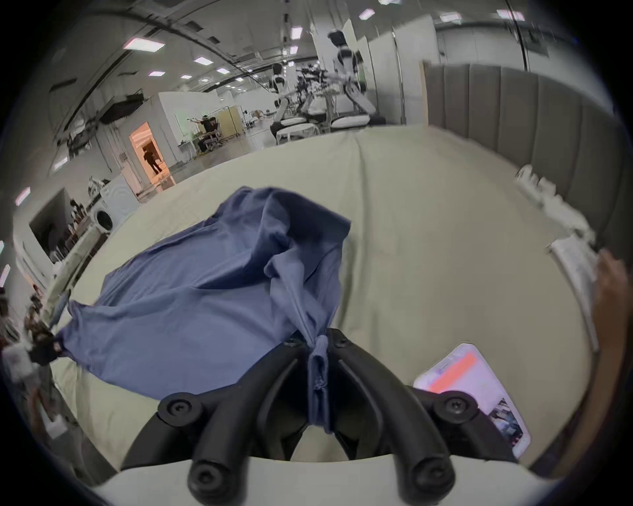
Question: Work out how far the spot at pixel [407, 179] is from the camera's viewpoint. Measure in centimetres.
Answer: about 32 centimetres

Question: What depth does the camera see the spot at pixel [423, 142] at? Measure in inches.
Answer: about 20 inches

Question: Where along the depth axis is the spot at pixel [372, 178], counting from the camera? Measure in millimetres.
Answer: about 349 millimetres

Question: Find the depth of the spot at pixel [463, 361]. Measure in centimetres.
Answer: about 11 centimetres

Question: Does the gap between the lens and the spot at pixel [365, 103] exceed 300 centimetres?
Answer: no

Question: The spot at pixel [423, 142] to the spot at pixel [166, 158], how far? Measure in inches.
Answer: about 316 inches

